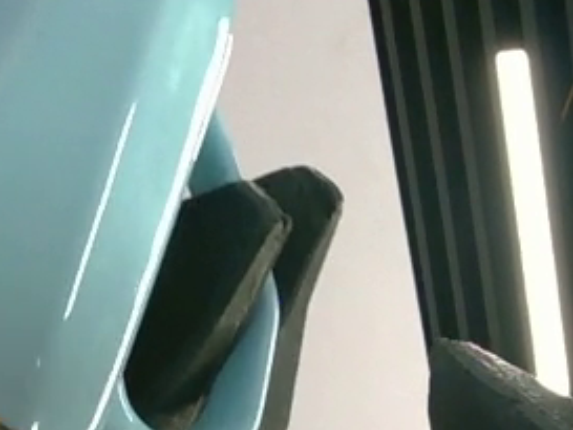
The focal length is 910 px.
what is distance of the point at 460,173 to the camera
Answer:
265.4 cm
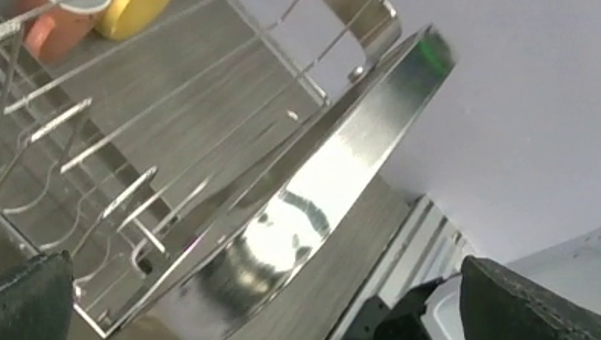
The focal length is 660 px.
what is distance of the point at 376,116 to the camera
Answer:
22.1 cm
